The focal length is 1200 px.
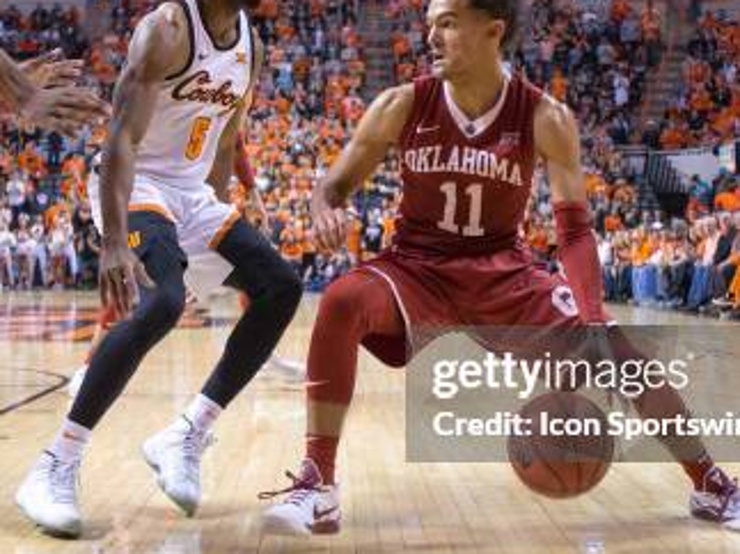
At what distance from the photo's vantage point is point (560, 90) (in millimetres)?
24531

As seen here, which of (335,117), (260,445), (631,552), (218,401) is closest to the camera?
(631,552)

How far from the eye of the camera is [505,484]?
4420 mm

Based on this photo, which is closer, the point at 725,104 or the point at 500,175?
the point at 500,175

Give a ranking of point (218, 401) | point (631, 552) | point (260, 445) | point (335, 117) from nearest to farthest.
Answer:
1. point (631, 552)
2. point (218, 401)
3. point (260, 445)
4. point (335, 117)

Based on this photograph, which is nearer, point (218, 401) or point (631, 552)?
point (631, 552)

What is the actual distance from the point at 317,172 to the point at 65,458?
718 inches

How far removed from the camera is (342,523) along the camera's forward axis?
3.71 meters

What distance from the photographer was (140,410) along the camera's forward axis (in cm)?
615

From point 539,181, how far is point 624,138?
3.44 meters

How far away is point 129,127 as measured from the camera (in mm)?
3537

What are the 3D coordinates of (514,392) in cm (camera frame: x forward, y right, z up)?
(716, 84, -68)

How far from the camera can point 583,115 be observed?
25009 millimetres

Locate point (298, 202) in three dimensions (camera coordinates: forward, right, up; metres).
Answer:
(20.22, -1.20, 1.26)

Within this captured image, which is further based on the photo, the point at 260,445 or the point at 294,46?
the point at 294,46

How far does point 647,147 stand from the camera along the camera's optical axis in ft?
79.0

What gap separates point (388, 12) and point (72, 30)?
7.27m

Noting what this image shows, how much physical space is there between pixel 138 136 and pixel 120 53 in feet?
73.3

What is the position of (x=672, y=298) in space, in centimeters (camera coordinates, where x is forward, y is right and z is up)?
(1596, 391, -28)

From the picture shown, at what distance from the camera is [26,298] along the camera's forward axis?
1713 centimetres

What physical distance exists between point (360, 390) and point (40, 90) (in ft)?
15.8

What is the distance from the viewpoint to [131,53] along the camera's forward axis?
369 centimetres

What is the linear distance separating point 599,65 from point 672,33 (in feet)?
9.52
